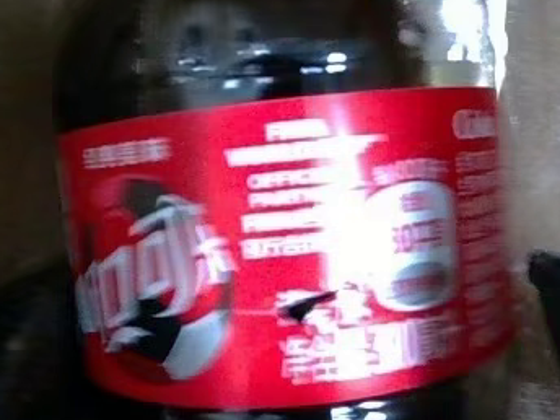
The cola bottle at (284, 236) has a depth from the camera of 0.069 m.
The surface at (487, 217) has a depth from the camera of 0.082 m.
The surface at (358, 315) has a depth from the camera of 0.071 m.
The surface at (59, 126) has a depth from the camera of 0.082 m.
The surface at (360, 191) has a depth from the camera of 0.071 m.
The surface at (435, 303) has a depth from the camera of 0.075 m.
